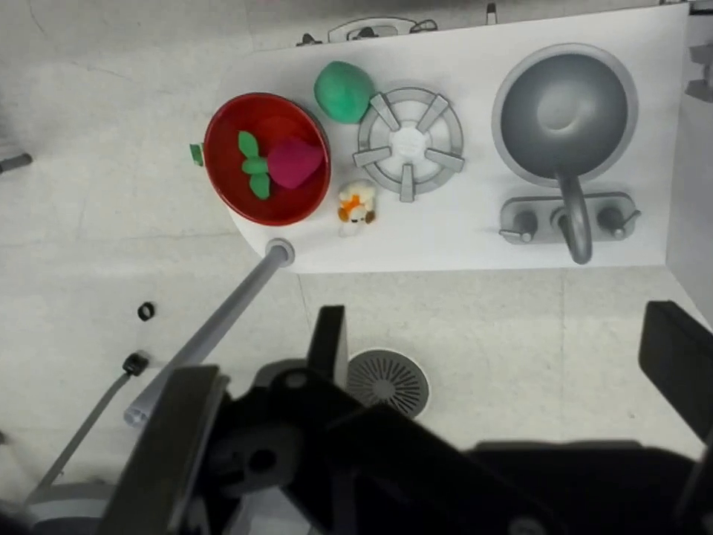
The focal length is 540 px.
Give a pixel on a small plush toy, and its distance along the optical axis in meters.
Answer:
[358,202], 0.701 meters

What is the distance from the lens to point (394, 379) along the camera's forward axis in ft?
4.429

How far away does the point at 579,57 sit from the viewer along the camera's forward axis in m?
0.587

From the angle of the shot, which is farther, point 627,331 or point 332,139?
point 627,331

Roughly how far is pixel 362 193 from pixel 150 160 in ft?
2.577

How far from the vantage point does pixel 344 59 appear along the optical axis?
2.170ft

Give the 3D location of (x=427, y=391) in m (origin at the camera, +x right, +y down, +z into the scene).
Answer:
(0.177, 0.309, 1.342)

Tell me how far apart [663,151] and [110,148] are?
117.0 centimetres

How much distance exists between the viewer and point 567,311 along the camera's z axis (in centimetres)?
115.3

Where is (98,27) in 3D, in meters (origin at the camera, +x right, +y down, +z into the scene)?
(-0.543, -0.508, 1.206)

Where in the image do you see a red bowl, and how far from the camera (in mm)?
[220,182], 695 mm

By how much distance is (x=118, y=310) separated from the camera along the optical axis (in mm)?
1500

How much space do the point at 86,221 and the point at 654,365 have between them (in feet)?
4.842

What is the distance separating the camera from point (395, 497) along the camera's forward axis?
0.267 feet

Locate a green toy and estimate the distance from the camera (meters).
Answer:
(343,93), 0.625 meters

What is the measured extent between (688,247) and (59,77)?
1.308 m

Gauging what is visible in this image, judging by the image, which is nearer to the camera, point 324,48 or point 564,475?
point 564,475

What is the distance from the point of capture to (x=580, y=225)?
1.449 feet

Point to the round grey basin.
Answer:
[564, 111]

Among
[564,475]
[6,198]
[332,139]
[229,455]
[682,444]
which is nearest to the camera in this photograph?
[564,475]

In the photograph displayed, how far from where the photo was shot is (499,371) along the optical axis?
1.264m

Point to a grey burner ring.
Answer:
(410, 146)
